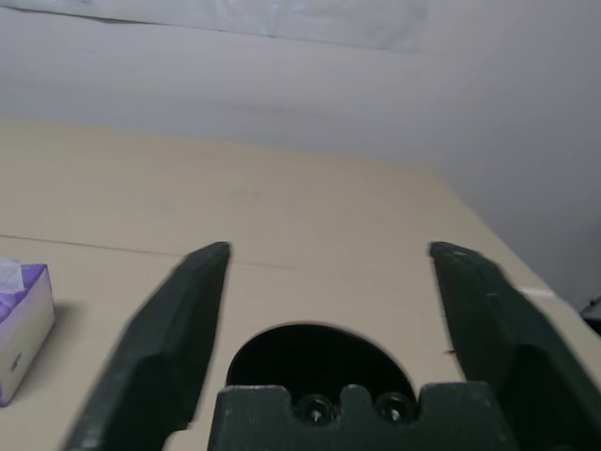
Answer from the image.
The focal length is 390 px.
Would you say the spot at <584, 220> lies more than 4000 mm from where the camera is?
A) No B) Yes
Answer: A) No
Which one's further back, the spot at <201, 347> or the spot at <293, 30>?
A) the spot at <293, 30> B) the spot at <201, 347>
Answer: A) the spot at <293, 30>
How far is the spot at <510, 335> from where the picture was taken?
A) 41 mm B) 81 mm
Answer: B) 81 mm
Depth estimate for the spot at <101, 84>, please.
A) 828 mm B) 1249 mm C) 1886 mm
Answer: B) 1249 mm
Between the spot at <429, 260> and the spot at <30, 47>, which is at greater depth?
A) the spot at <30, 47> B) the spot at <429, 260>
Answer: A) the spot at <30, 47>
